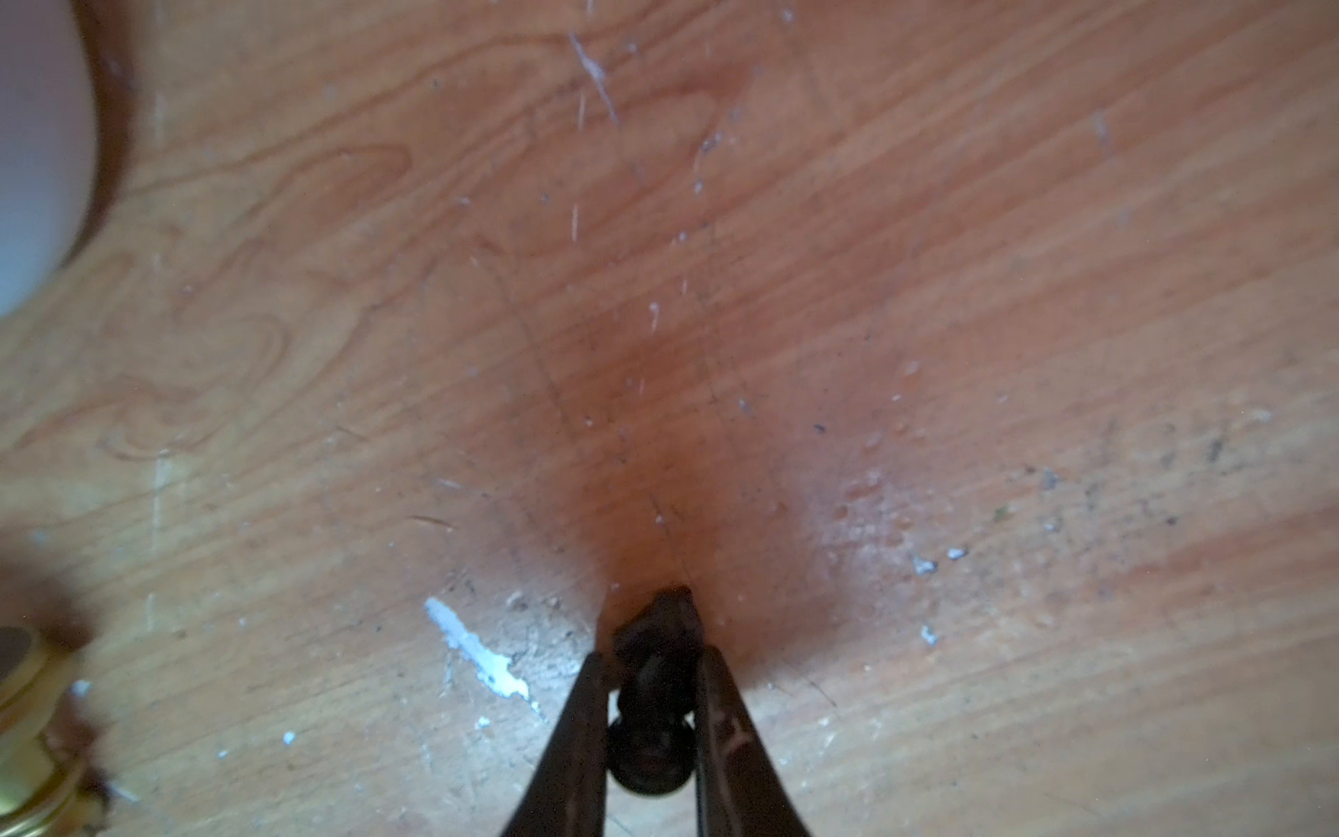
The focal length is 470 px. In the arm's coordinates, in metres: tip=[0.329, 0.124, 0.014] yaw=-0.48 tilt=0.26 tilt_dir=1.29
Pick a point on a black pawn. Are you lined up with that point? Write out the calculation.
Black pawn: at (647, 757)
Going straight down, the gripper lands at: (657, 676)
Error right in the image ~ -0.001 m
Error up in the image ~ -0.006 m
Image right, in the arm's axes = (cos(yaw), sin(yaw)) = (cos(-0.48), sin(-0.48)) = (0.887, -0.462)
Image up, in the arm's axes = (-sin(yaw), cos(yaw)) = (0.462, 0.887)
Move = error right * image right + error up * image up = -0.001 * (0.887, -0.462) + (-0.006) * (0.462, 0.887) = (-0.004, -0.005) m
Target = tip + move = (0.329, 0.124) + (-0.004, -0.005) = (0.325, 0.119) m
Distance to move = sqrt((-0.004)**2 + (-0.005)**2) = 0.006 m
Lined up (within 0.02 m)? 0.006 < 0.02, so yes
